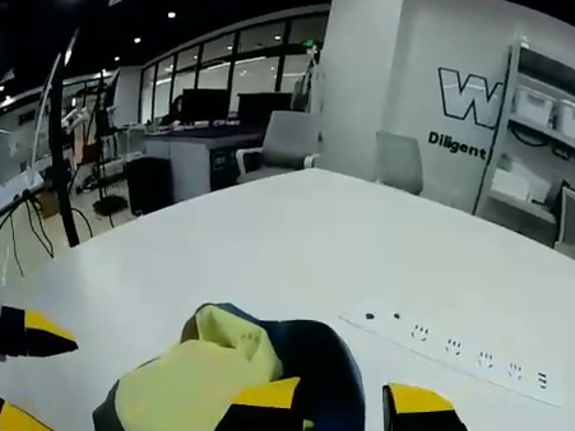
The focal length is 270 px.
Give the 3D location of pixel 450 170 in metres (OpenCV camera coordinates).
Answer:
(1.386, -0.448, 2.020)

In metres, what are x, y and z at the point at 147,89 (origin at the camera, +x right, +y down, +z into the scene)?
(-3.590, -3.225, 5.559)

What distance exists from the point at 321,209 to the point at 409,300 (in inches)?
12.10

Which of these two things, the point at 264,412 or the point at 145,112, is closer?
the point at 264,412

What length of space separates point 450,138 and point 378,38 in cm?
108.9

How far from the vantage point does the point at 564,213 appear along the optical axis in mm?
812

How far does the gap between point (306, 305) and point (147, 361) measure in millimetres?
184

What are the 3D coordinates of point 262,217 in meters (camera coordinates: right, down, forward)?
(-0.049, 0.003, 0.520)

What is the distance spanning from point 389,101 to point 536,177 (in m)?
1.359

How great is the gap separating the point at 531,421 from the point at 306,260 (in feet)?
1.145

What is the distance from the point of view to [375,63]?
196.0cm

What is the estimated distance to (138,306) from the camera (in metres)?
0.270

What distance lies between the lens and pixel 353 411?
9.0 cm

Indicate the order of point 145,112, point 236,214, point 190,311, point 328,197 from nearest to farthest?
point 190,311, point 236,214, point 328,197, point 145,112

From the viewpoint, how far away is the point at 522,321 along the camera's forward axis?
0.244 metres

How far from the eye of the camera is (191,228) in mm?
460

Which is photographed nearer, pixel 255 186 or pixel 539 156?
pixel 255 186

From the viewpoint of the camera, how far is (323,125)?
93.64 inches

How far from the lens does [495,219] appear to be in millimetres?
1742

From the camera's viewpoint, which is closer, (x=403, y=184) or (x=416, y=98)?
(x=403, y=184)

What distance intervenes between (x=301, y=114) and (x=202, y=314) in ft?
6.908

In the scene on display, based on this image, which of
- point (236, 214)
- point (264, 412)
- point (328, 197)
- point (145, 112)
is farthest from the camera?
point (145, 112)

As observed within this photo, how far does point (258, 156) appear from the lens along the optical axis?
7.001 ft
